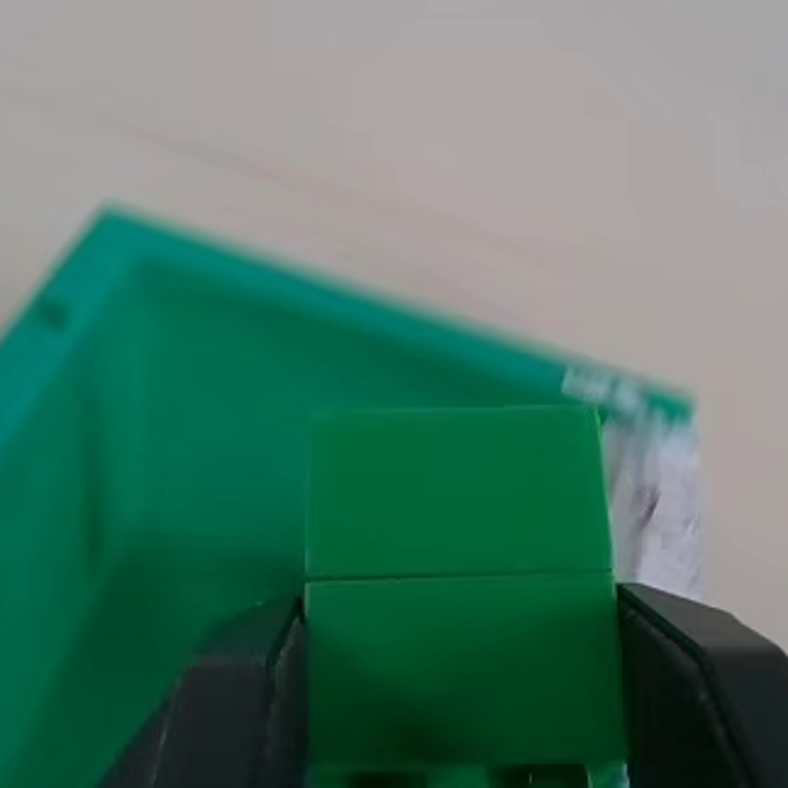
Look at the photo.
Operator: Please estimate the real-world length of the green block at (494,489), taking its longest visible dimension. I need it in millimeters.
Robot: Looks like 30 mm.
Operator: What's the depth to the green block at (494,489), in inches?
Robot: The green block at (494,489) sits about 3.9 in away.
